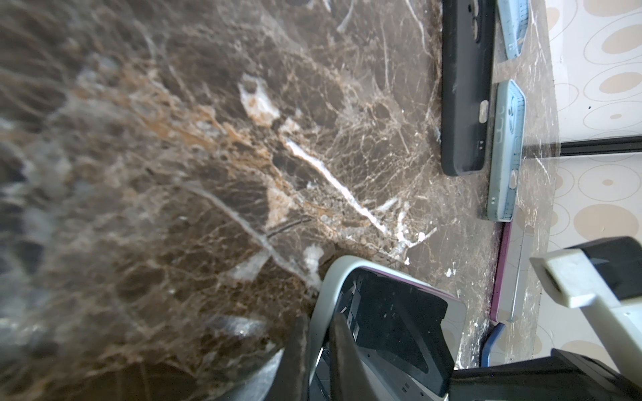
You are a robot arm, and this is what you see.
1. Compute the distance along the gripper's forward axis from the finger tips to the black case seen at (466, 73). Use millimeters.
Still 149 millimeters.
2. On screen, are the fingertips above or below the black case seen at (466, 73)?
In the frame, the fingertips are below the black case seen at (466, 73).
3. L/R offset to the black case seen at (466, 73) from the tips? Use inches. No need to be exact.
5 inches right.
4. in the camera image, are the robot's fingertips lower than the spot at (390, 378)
No.
